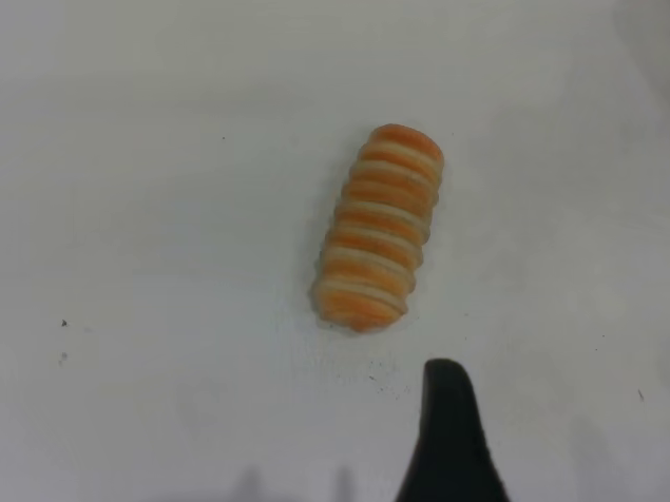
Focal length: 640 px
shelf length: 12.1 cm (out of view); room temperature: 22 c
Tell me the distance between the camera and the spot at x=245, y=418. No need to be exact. 39 cm
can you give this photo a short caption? ridged roll on a white surface
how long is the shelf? the shelf is 12.1 cm long.
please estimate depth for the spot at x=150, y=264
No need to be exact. 42 cm
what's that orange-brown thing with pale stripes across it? it looks like a small ridged bread roll, either real or a toy one.
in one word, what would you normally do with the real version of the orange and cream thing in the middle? eat
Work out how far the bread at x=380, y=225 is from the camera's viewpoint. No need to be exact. 41 cm
